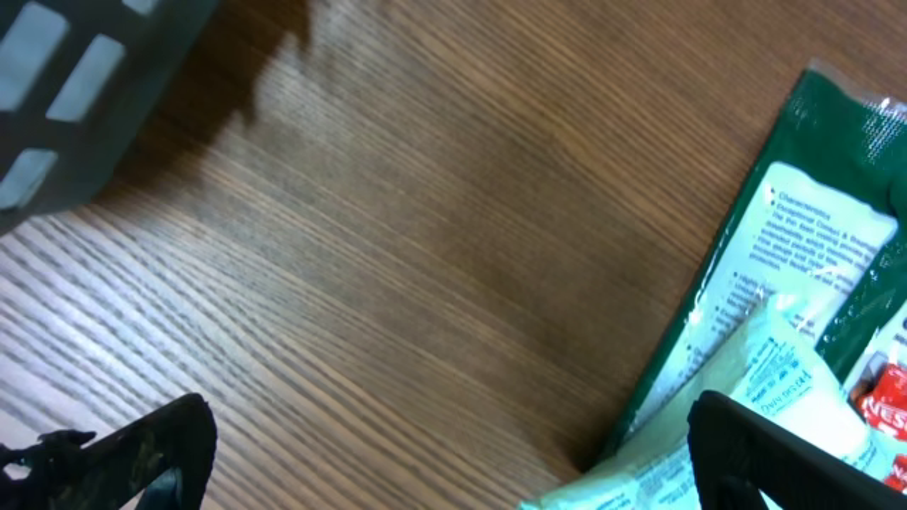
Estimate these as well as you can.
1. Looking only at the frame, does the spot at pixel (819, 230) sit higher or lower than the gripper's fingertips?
In the frame, the spot at pixel (819, 230) appears higher than the gripper's fingertips.
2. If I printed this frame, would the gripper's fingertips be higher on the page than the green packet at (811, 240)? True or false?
False.
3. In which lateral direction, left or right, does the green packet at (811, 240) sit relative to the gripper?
Looks like right.
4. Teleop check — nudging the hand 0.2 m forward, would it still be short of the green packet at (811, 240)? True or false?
false
